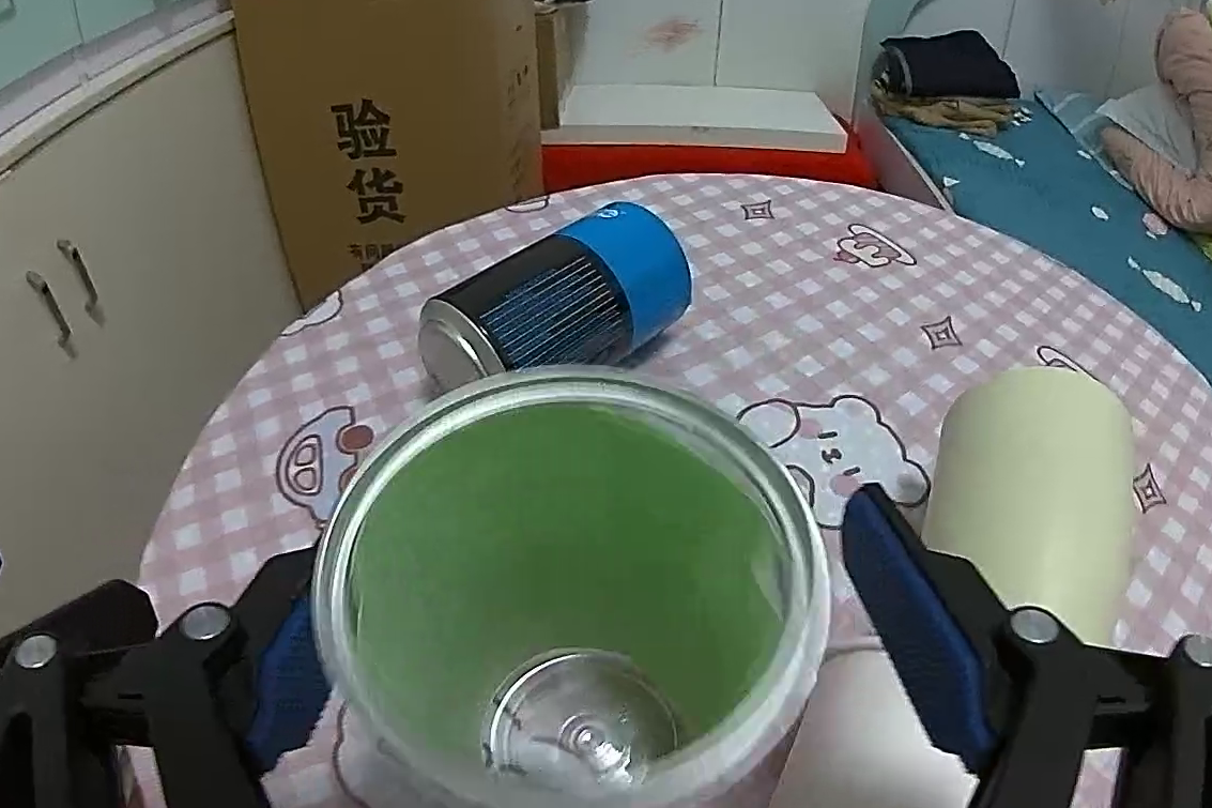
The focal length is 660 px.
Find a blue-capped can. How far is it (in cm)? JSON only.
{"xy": [604, 284], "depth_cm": 26.5}
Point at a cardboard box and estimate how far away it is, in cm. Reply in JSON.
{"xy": [390, 66], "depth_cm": 88.5}
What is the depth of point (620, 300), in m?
0.268
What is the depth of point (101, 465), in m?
0.642
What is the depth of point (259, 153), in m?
0.987
